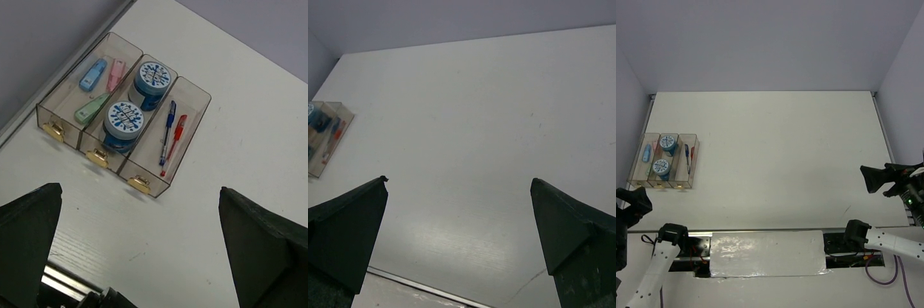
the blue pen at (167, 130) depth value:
56 centimetres
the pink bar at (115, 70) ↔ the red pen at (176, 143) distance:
19 centimetres
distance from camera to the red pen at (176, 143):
56 centimetres
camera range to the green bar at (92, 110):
52 centimetres
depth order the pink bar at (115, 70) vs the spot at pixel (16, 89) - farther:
The pink bar at (115, 70)
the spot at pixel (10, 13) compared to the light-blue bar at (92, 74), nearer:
The spot at pixel (10, 13)
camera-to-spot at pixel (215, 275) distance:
47 centimetres
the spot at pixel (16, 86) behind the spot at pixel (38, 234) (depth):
36 centimetres
